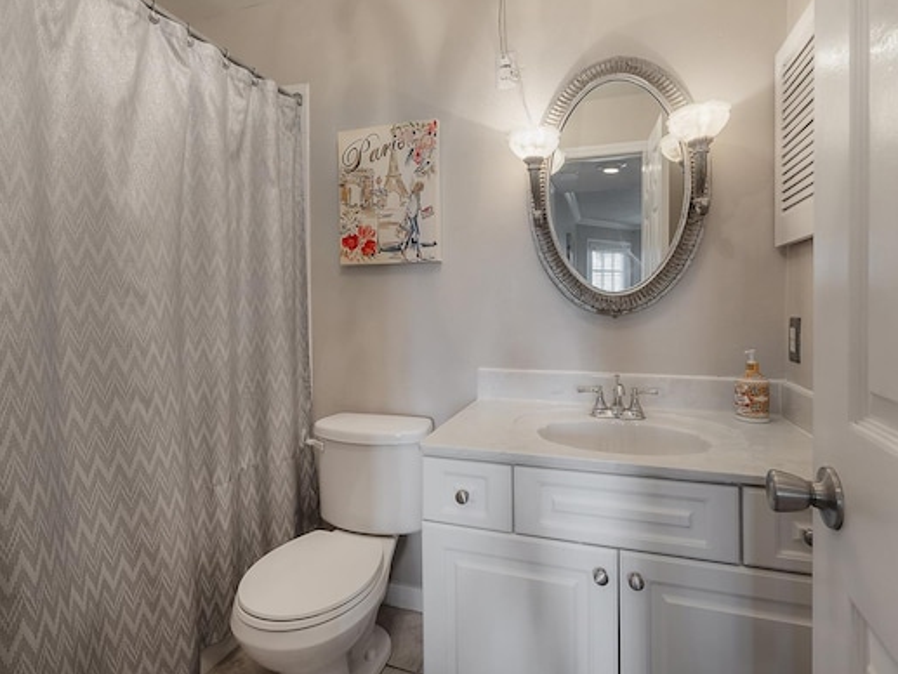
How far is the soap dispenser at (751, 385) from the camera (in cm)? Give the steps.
Edges: (752, 349), (752, 421)
Actual size ≈ 20.9 cm
Size in the image = 421 − 349 = 72 px
Focal length ≈ 430 px
Distance = focal length × actual size / size in the image = 430 × 20.9 / 72 = 124.8 cm
